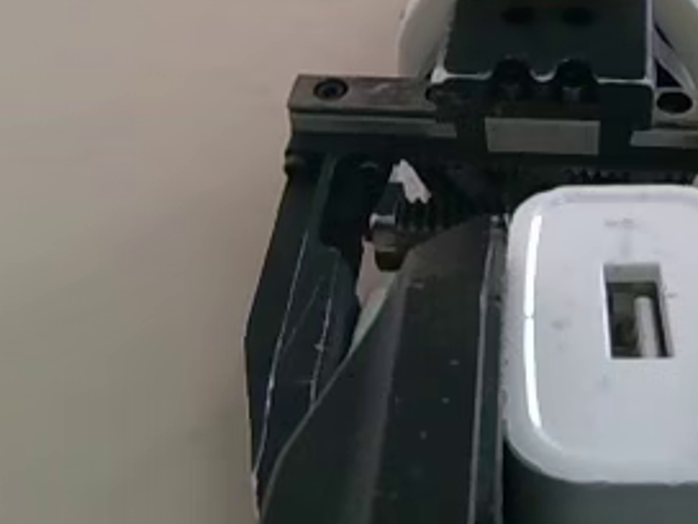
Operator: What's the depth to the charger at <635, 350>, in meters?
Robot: 0.077 meters
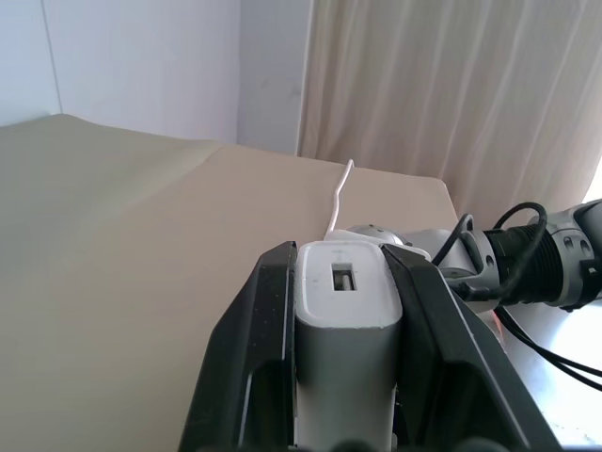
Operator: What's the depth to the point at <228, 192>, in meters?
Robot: 0.515 meters
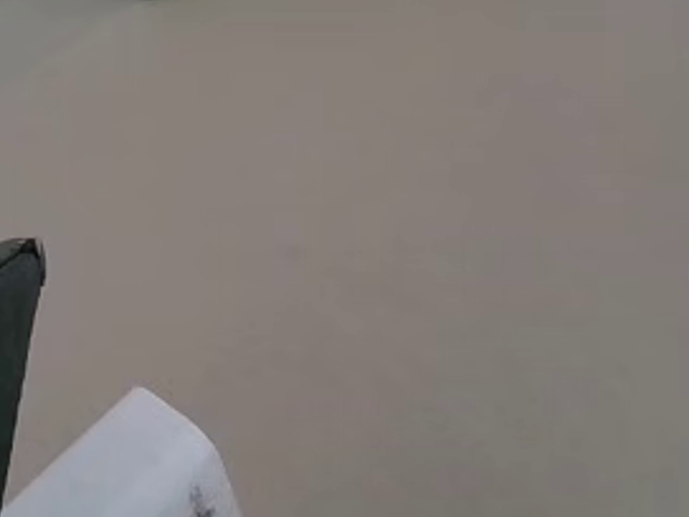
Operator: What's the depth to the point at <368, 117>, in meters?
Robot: 0.279 meters
